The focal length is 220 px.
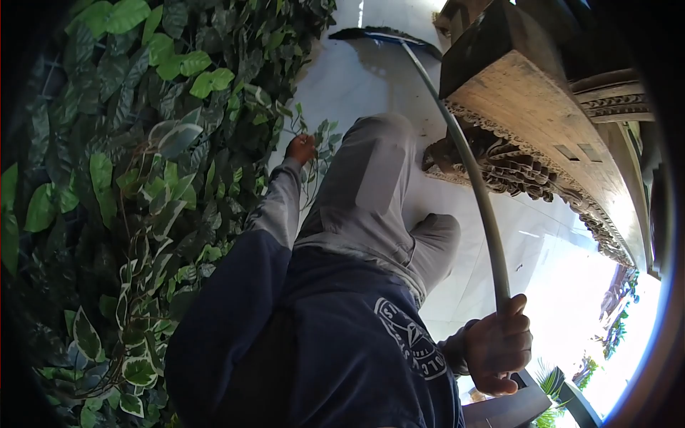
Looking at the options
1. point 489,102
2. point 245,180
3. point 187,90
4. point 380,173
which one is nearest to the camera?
point 489,102

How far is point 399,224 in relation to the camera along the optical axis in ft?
1.490

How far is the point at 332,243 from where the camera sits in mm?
405

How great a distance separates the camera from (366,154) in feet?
1.313

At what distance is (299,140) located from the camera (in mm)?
553

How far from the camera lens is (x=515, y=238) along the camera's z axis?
2.404ft

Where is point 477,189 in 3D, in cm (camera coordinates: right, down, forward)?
(18.4, -3.8, 23.4)

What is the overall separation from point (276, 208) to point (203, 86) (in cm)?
25.4

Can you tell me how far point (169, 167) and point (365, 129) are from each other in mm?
375

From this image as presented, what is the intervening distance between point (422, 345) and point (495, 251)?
134 mm

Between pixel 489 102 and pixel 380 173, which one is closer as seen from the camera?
pixel 489 102

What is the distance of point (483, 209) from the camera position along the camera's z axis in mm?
218

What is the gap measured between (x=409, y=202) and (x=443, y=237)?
0.660 feet

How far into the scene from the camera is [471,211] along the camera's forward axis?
76.0 cm

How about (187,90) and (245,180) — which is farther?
(245,180)

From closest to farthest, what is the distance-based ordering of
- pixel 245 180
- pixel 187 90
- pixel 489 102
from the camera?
pixel 489 102, pixel 187 90, pixel 245 180

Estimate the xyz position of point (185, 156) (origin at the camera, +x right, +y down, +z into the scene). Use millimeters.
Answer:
(-259, -111, 310)

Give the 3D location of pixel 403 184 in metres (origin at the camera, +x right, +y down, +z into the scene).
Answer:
(0.148, -0.072, 0.443)

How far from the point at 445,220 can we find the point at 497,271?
18.60 inches

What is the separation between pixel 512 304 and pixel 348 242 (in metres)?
0.302

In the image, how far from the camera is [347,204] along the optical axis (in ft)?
1.329

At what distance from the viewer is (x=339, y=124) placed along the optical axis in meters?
0.679
